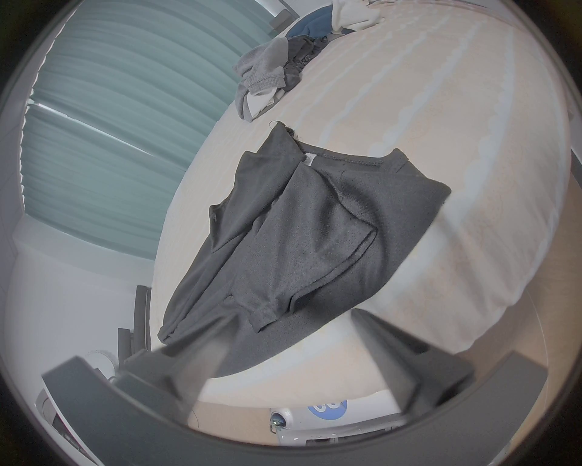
Report the depth value at point [241, 221]. Give it in centimeters.
19.8 cm
Estimate the distance between the camera and point [236, 181]. Give it in centimeters.
23.9 cm
In this image, which is closer: point [303, 104] or point [221, 104]?
point [303, 104]
